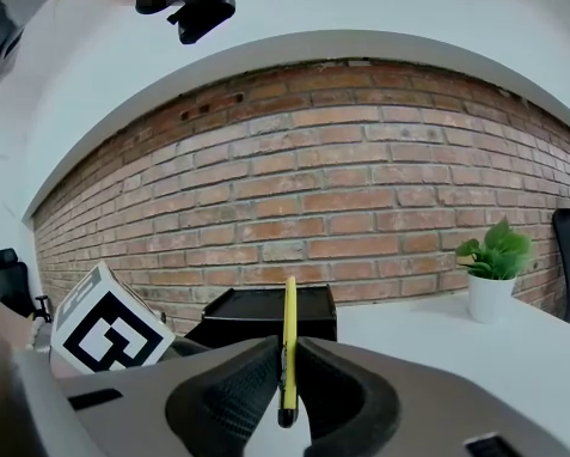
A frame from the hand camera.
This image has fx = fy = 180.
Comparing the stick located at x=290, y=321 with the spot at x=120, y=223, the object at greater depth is the spot at x=120, y=223.
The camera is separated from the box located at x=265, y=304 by 0.343 m.
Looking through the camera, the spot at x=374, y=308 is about 0.412 m away.
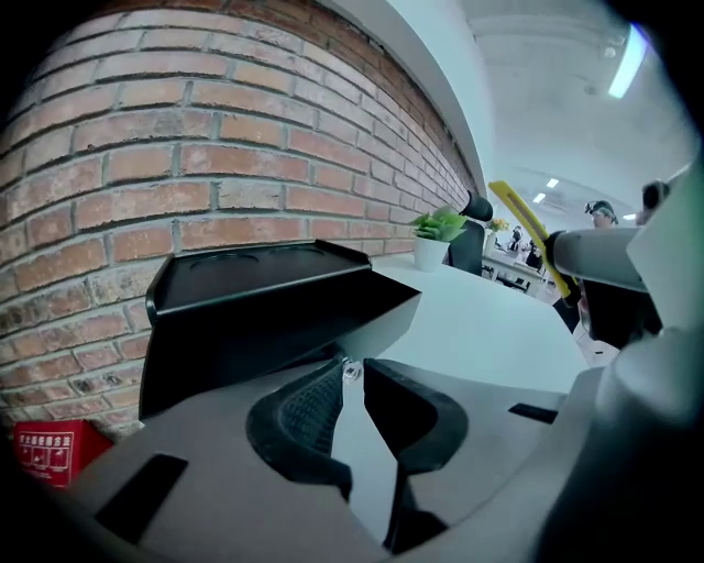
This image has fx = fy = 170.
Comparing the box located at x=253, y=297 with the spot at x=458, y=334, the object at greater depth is the spot at x=458, y=334.
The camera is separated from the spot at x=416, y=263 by 0.523 m.
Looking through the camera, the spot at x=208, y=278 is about 0.136 m away.
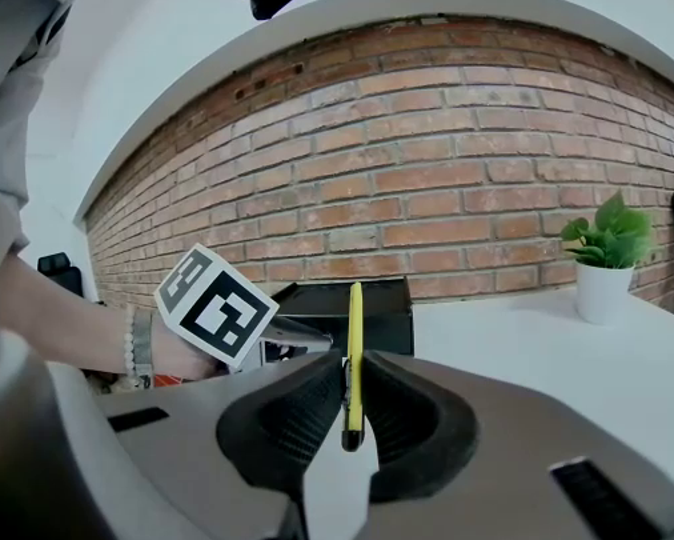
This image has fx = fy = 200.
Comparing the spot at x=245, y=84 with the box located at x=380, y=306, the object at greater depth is the spot at x=245, y=84.
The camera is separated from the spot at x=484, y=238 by 0.364 m.
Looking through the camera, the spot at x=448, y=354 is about 0.264 m away.
